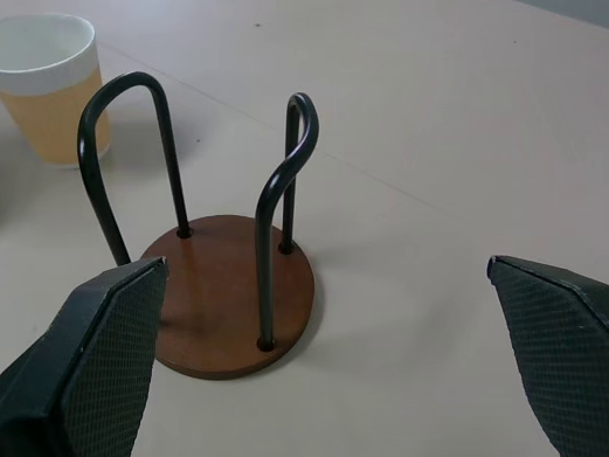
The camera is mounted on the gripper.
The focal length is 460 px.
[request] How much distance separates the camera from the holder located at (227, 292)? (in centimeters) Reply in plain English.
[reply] Around 25.3 cm.
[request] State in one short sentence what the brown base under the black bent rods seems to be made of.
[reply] It seems to be made of wood.
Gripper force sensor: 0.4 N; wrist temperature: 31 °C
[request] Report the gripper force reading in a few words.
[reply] 0.4 N
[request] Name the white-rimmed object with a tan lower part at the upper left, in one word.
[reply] Cup
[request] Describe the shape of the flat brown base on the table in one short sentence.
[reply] The base is a round disc.
